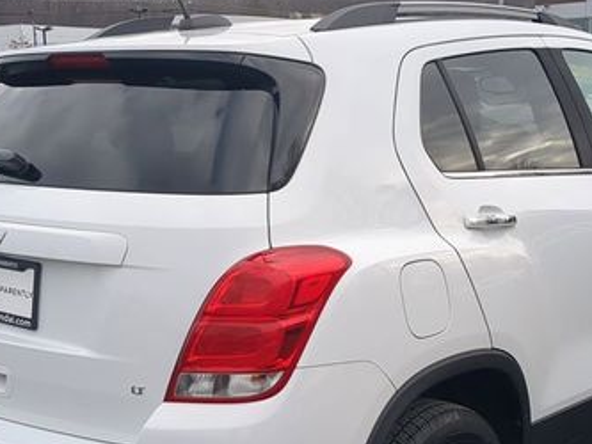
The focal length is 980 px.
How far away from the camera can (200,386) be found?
2273 mm

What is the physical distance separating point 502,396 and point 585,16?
168 ft

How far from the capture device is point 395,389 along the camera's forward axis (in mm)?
2416

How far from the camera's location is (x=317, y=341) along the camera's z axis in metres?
2.27

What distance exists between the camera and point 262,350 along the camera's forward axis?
7.33 ft

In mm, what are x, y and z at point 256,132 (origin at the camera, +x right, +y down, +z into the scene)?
(-97, -223, 2464)

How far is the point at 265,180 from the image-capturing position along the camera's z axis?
2395mm

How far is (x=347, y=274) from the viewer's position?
7.66 ft

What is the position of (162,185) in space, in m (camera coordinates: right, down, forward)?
(-0.33, -0.09, 2.45)

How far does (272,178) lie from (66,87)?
830 millimetres

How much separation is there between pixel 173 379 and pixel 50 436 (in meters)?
0.41

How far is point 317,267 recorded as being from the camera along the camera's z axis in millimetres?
2309

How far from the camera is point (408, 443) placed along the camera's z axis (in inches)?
97.7

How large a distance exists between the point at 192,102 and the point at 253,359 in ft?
2.41

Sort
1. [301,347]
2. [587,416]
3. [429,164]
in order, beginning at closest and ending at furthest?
[301,347]
[429,164]
[587,416]

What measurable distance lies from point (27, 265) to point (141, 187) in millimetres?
361

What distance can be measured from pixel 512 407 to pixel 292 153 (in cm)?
111

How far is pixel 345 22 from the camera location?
287cm

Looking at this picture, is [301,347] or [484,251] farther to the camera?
[484,251]

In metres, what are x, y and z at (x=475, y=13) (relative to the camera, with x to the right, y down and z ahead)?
(0.62, -0.72, 3.37)

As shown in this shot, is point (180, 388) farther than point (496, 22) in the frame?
No

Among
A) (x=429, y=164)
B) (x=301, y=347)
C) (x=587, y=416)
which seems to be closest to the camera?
(x=301, y=347)

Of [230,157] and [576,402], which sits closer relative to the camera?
[230,157]
